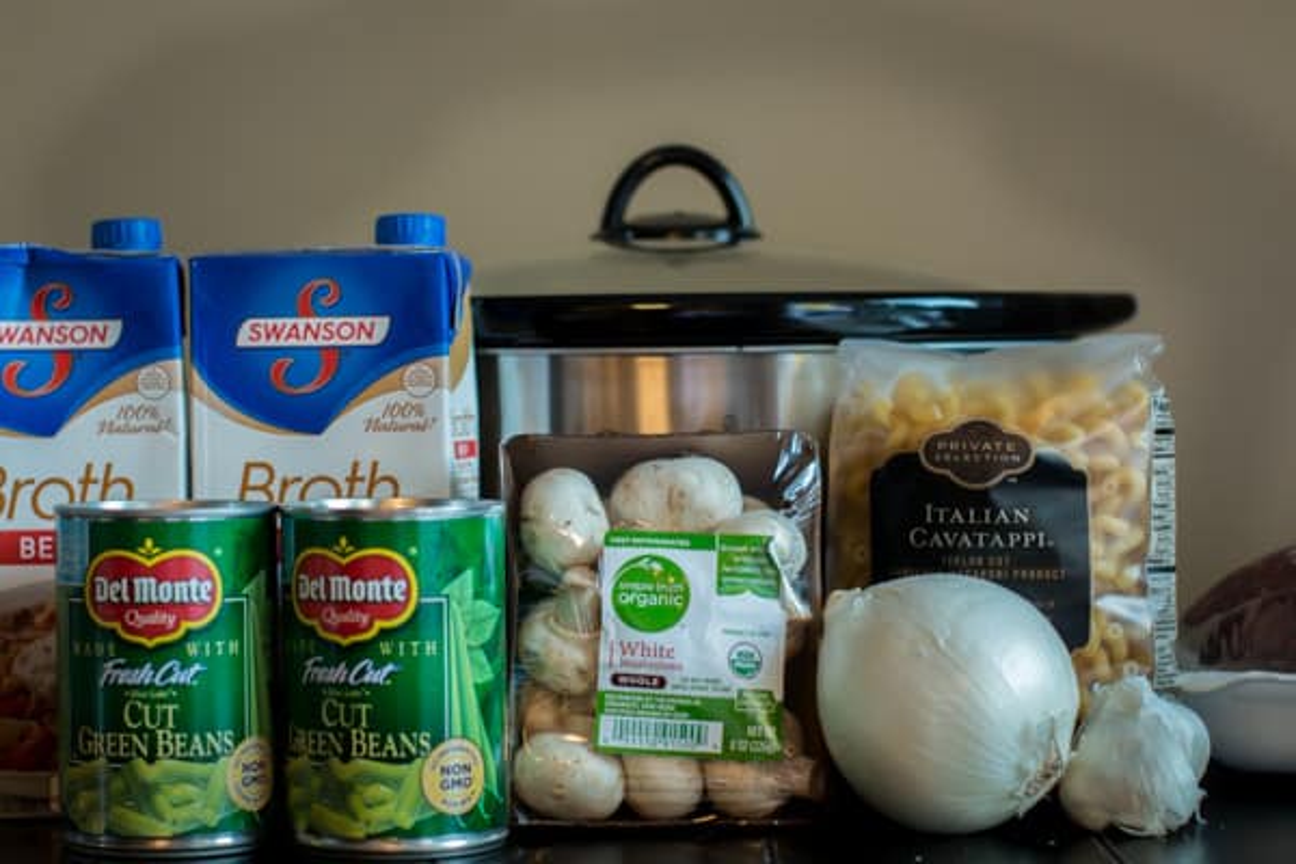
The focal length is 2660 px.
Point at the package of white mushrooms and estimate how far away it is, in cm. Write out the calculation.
Pixel: (666, 627)
Edges: (662, 437), (670, 821)
Span in pixels = sqrt((670 - 662)^2 + (821 - 437)^2) = 384 px
True span: about 13.6 cm
Distance = focal length * true span / span in pixels = 2660 * 13.6 / 384 = 94.2 cm
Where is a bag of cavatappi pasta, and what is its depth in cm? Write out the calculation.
Pixel: (1018, 487)
Edges: (841, 396), (1173, 564)
Span in pixels = sqrt((1173 - 841)^2 + (564 - 396)^2) = 372 px
True span: about 14.0 cm
Distance = focal length * true span / span in pixels = 2660 * 14.0 / 372 = 100.1 cm
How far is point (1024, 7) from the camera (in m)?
1.22
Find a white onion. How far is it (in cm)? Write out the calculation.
Pixel: (945, 700)
Edges: (830, 597), (1046, 791)
Span in pixels = sqrt((1046 - 830)^2 + (791 - 597)^2) = 290 px
True span: about 9.9 cm
Distance = focal length * true span / span in pixels = 2660 * 9.9 / 290 = 90.8 cm
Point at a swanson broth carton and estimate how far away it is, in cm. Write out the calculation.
Pixel: (335, 370)
Edges: (193, 409), (469, 333)
Span in pixels = sqrt((469 - 193)^2 + (409 - 333)^2) = 286 px
True span: about 10.3 cm
Distance = focal length * true span / span in pixels = 2660 * 10.3 / 286 = 95.8 cm
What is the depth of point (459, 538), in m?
0.89
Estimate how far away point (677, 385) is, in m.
1.01
